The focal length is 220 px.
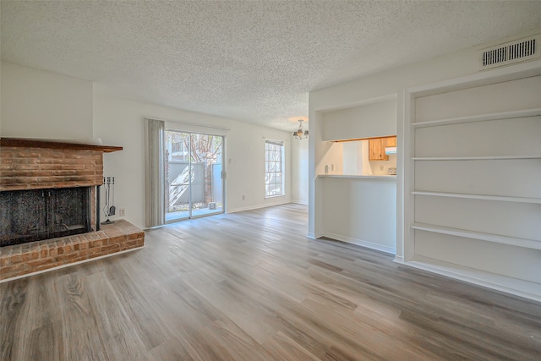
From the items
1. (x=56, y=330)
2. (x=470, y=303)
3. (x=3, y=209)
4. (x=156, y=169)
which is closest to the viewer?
(x=56, y=330)

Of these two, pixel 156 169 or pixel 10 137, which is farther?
pixel 156 169

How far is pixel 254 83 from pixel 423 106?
2.41 m

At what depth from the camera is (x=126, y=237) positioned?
3262 millimetres

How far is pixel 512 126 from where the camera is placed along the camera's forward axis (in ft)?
7.72

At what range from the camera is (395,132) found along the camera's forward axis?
3.19 m

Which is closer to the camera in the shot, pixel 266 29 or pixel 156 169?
pixel 266 29

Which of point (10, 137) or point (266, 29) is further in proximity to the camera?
point (10, 137)

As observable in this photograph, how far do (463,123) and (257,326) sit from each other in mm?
3167

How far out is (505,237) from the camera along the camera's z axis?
2359 mm

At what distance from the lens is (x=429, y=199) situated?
2.86 meters

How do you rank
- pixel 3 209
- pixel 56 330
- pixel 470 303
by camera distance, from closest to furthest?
pixel 56 330, pixel 470 303, pixel 3 209

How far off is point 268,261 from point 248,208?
12.6 feet

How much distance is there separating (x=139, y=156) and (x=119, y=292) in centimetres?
303

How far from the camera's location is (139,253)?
321cm

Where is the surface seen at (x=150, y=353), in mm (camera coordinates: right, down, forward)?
(-806, 1160, 1469)

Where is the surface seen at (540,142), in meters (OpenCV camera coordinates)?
(2.74, -0.39, 2.22)

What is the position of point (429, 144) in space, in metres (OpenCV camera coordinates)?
(2.08, -0.46, 2.86)

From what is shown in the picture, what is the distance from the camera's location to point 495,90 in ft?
7.96

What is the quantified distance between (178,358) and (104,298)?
1180 mm

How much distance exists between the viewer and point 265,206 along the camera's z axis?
716cm

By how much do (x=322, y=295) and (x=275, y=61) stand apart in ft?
8.94

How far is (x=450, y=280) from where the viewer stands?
2.47 meters
